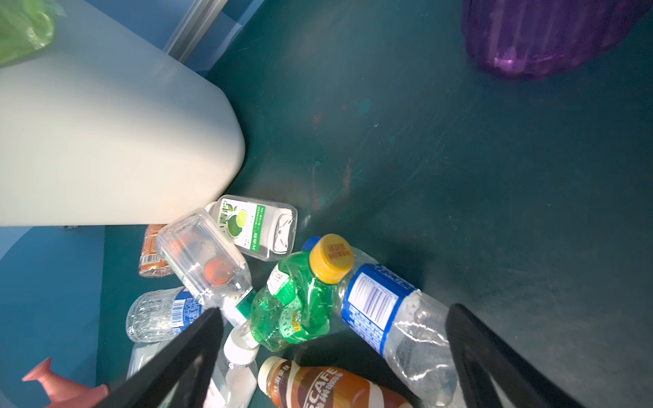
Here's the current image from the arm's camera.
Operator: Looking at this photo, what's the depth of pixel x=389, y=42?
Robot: 26.2 cm
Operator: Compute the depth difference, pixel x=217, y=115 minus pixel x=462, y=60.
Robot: 12.1 cm
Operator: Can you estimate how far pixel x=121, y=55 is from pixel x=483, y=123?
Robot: 37.0 cm
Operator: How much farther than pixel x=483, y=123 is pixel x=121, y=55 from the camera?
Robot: 4.9 cm
